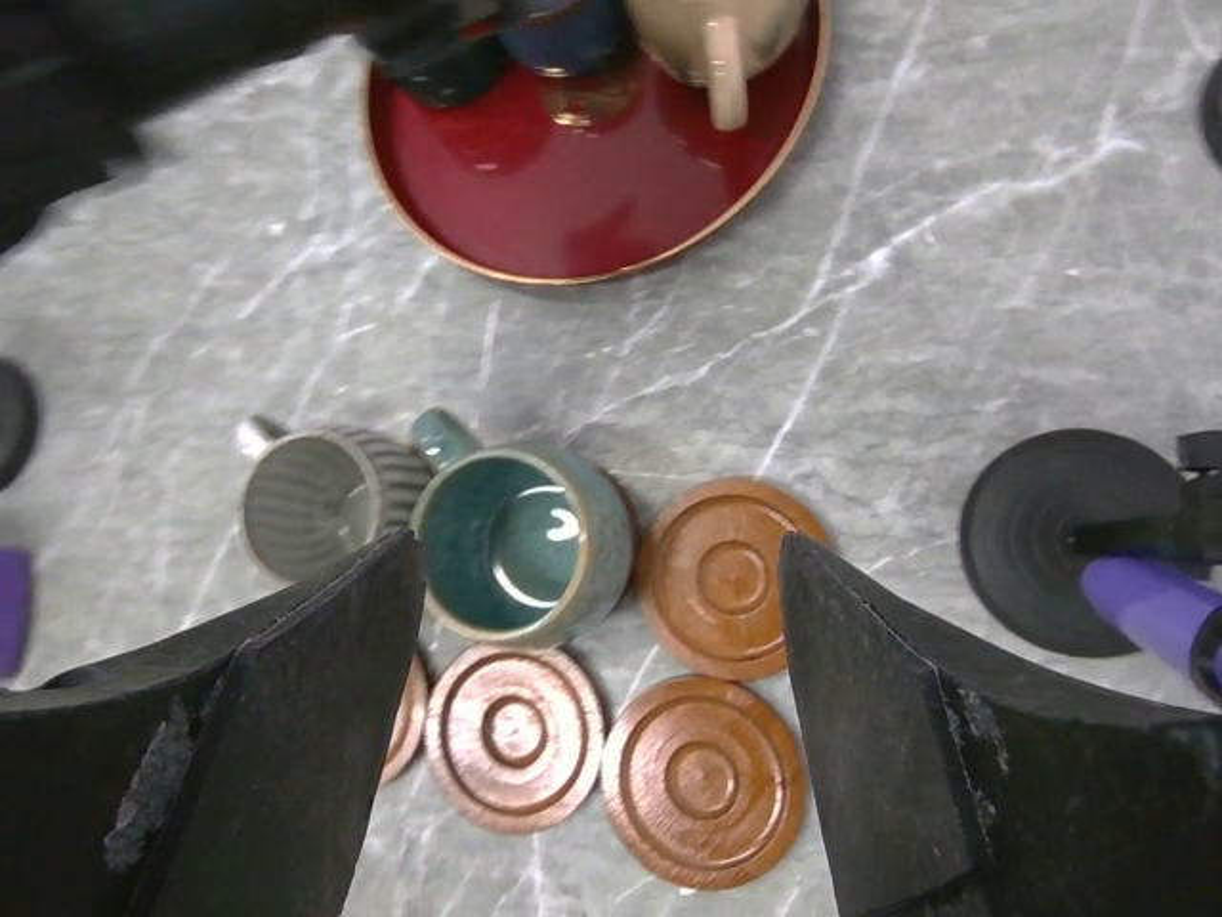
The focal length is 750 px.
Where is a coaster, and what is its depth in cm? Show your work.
Position in the image: (701, 763)
Endpoints: (628, 706), (780, 859)
Span in the image = sqrt((780 - 628)^2 + (859 - 706)^2) = 216 px
Real span ≈ 11.0 cm
Distance from the camera = focal length * real span / span in the image = 750 * 11.0 / 216 = 38.2 cm
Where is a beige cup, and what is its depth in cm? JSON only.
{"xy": [715, 42], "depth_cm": 38.7}
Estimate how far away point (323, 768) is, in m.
0.103
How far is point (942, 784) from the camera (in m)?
0.072
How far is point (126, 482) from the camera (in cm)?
53.2
